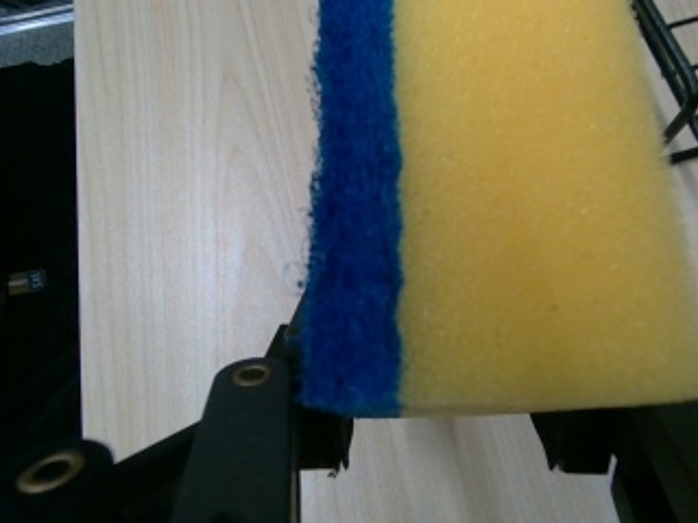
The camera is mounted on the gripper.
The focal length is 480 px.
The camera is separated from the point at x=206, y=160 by eight inches.
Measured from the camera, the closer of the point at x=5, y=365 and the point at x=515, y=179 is the point at x=515, y=179.
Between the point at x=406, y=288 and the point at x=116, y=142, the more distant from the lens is the point at x=116, y=142.
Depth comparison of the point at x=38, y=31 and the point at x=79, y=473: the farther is the point at x=38, y=31.
